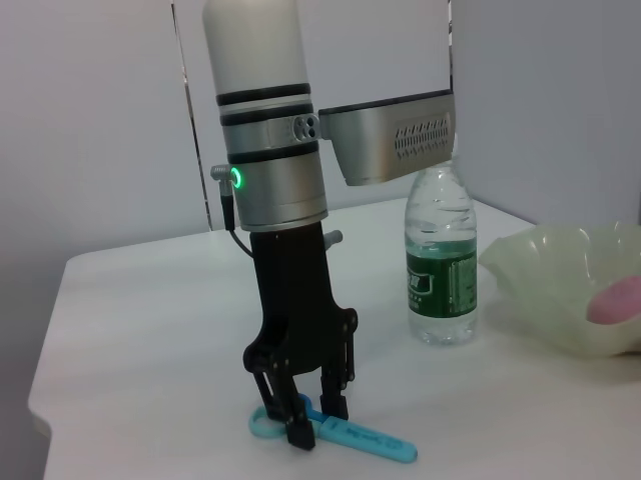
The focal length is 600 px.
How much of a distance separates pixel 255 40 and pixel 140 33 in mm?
551

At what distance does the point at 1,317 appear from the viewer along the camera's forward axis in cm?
88.0

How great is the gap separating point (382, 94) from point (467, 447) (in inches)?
25.62

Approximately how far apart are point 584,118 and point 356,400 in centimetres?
43.6

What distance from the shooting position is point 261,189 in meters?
0.360

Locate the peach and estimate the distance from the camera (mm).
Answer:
(616,301), 485 mm

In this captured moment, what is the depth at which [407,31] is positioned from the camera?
919mm

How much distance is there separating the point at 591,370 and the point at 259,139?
31.3 centimetres

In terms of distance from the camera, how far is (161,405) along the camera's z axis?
1.562ft

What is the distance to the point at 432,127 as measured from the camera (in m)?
0.377

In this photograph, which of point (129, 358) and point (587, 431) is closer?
point (587, 431)

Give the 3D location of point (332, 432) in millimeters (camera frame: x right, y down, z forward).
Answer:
(3, 130, 414)

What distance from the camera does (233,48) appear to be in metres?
0.339

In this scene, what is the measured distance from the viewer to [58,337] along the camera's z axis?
60.9 centimetres

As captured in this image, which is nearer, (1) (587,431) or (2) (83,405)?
(1) (587,431)

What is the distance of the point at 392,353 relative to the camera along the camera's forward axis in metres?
0.521

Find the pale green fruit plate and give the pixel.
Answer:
(546, 290)

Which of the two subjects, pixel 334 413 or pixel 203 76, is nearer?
pixel 334 413

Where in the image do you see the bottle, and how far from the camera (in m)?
[441, 258], 0.495 m

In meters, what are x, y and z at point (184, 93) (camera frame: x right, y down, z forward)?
(-0.200, -0.208, 0.857)
